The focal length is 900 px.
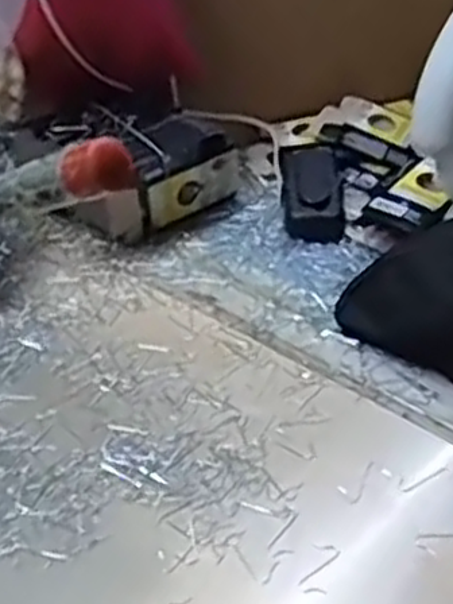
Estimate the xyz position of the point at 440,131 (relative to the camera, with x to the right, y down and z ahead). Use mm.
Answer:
(155, -122, 665)

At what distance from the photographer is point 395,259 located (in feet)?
1.967

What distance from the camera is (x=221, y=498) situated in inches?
21.18

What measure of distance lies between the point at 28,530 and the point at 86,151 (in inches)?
8.74

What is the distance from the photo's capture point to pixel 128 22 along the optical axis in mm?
754

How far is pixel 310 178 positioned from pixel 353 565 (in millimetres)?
405

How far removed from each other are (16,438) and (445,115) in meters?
0.376

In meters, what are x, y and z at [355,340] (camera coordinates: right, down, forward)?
(0.091, 0.027, 0.637)

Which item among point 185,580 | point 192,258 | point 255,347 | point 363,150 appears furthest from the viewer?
point 363,150

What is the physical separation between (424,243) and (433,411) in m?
0.116

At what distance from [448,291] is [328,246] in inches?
6.85

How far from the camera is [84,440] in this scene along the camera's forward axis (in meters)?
0.584

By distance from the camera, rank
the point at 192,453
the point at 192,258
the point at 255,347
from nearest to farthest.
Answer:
the point at 192,453 → the point at 255,347 → the point at 192,258

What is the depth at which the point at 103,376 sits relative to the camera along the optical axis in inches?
24.90

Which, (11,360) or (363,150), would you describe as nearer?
(11,360)

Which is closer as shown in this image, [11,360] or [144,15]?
[11,360]

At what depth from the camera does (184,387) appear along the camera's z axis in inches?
24.42

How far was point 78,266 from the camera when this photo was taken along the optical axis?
737mm

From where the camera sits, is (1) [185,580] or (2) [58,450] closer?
(1) [185,580]

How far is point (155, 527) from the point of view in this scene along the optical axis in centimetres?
52.1

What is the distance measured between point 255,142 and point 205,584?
470mm

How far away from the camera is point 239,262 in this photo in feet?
2.373

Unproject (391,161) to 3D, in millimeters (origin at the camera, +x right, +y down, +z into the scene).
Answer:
(147, -123, 816)
